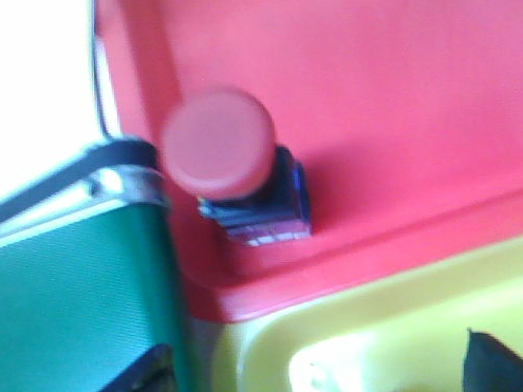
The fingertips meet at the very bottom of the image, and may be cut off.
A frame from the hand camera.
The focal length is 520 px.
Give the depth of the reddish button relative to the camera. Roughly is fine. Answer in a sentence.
Its depth is about 17 cm.

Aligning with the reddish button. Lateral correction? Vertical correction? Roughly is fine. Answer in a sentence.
The offset is 3 cm left and 4 cm up.

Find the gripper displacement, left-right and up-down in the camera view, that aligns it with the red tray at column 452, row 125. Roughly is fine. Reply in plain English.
6 cm right and 3 cm up in the end effector's frame.

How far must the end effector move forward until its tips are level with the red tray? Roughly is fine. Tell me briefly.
Roughly 15 cm ahead of the tips.

